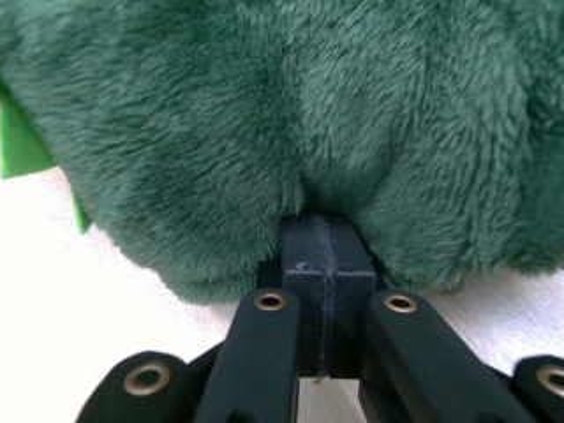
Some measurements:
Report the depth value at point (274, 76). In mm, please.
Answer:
86 millimetres.
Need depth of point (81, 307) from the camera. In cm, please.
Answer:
11.8 centimetres.
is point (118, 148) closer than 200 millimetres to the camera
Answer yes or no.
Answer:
Yes.
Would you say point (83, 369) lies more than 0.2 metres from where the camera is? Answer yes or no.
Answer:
No.
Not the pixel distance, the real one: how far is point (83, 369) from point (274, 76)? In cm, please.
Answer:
9.8 centimetres.
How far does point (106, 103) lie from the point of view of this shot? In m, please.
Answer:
0.080 metres.
